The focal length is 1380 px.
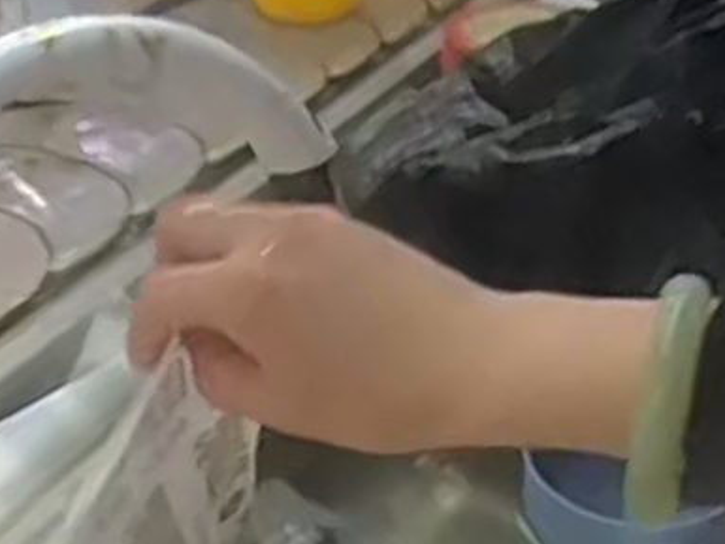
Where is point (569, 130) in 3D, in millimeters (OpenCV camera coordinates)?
(104, -71, 716)

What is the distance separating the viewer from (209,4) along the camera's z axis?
1133 millimetres

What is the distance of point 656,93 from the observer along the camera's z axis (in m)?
0.82

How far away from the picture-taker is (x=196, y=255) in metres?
0.48

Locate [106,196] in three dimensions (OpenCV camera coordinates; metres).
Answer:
(-0.164, -0.048, 0.875)

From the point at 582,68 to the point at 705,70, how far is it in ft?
0.25

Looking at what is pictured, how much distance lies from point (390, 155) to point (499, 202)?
0.397 ft

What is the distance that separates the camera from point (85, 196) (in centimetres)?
87.8

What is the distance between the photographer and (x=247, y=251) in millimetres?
453

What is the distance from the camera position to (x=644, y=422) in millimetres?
393

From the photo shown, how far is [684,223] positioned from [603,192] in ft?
0.23

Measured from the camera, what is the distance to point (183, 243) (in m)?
0.49

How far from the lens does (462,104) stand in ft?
2.71

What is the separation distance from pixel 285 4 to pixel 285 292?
711 mm

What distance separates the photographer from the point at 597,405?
40.6 cm

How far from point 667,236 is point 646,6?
20.7 cm

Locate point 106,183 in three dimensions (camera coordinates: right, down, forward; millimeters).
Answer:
(-167, -58, 891)

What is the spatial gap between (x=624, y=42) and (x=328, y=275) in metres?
0.45
